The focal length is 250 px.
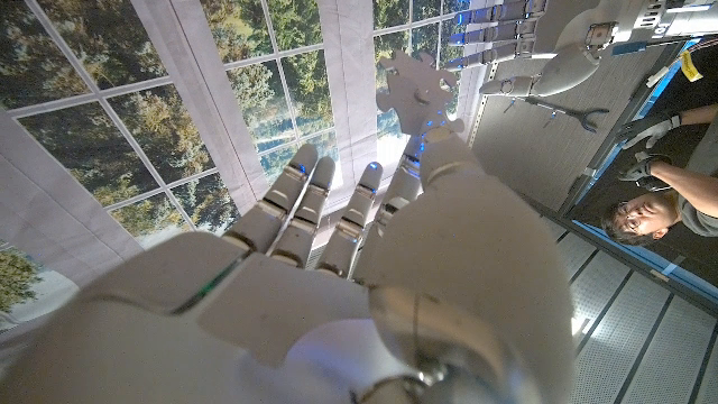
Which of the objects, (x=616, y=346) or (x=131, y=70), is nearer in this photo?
(x=131, y=70)

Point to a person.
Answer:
(663, 202)

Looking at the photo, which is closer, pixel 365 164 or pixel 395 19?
pixel 395 19

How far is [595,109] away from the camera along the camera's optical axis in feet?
5.036

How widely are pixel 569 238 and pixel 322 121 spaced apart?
2.062 meters

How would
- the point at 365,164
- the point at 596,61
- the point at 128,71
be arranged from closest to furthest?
1. the point at 596,61
2. the point at 128,71
3. the point at 365,164

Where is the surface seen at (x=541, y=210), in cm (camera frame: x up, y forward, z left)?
(0.5, 200.7, -142.0)

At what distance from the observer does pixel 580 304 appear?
1.520m

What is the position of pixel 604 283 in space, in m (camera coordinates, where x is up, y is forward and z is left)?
(-0.427, 1.605, -1.537)

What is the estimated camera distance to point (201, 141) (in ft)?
1.886

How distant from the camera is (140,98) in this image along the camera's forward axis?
0.479 m

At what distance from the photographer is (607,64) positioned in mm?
1416

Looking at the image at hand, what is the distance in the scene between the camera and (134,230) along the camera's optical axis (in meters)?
0.595

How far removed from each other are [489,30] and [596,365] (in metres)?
1.694

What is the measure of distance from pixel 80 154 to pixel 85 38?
19.2cm

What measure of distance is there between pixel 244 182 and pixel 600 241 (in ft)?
7.547

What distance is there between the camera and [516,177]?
209.5 cm

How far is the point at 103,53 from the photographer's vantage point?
42.3 centimetres
